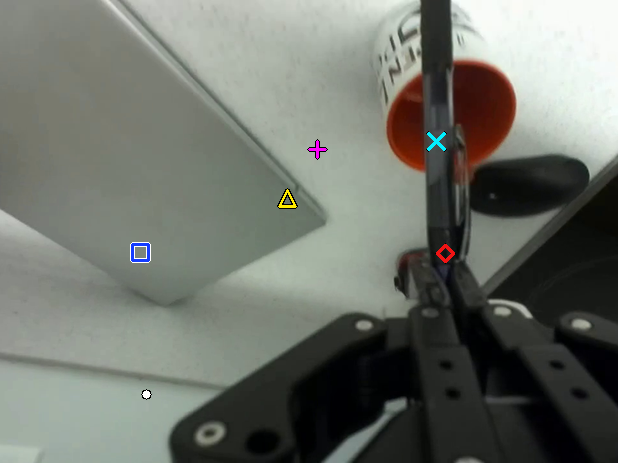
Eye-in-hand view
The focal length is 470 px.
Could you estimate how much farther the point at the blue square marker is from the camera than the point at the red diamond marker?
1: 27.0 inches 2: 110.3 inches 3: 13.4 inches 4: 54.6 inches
3: 13.4 inches
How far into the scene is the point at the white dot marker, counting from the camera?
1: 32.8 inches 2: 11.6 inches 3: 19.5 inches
3: 19.5 inches
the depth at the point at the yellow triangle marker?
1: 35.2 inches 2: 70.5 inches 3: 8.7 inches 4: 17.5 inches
4: 17.5 inches
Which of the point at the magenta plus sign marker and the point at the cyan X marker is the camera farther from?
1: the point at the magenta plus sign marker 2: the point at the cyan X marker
1: the point at the magenta plus sign marker
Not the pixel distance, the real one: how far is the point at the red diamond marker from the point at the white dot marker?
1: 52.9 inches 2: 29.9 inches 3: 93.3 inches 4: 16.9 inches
4: 16.9 inches
